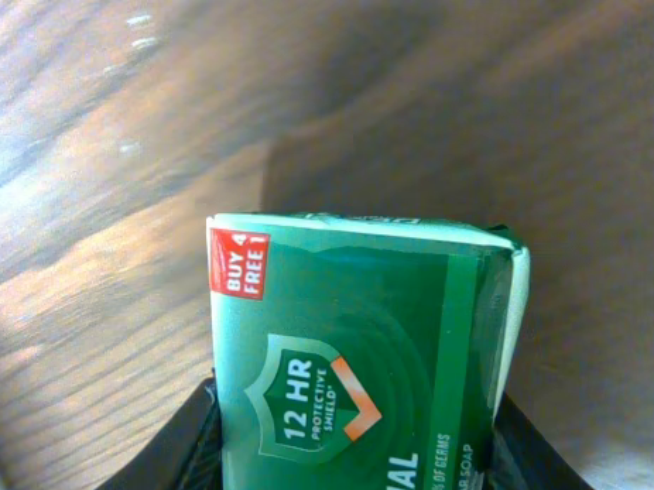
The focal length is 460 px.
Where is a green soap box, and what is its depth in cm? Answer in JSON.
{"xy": [370, 304], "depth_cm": 6.6}
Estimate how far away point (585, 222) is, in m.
0.087
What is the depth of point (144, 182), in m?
0.116
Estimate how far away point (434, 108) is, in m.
0.092
